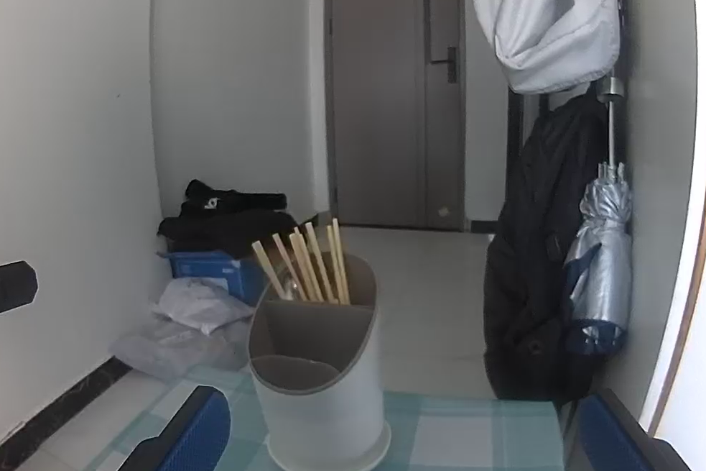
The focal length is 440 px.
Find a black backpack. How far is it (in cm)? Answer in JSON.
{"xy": [528, 361], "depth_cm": 54.8}
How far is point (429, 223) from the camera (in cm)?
269.8
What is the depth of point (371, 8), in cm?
231.2
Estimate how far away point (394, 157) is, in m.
2.606
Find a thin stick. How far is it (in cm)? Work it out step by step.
Location: (273, 282)
Opposite edges: (254, 242), (284, 299)
Size in the image = sqrt((284 - 254)^2 + (299 - 242)^2) = 64 px
Actual size ≈ 5.6 cm
Distance = focal length * actual size / size in the image = 440 * 5.6 / 64 = 38.5 cm
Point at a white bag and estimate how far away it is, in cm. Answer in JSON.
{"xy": [544, 55], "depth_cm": 45.2}
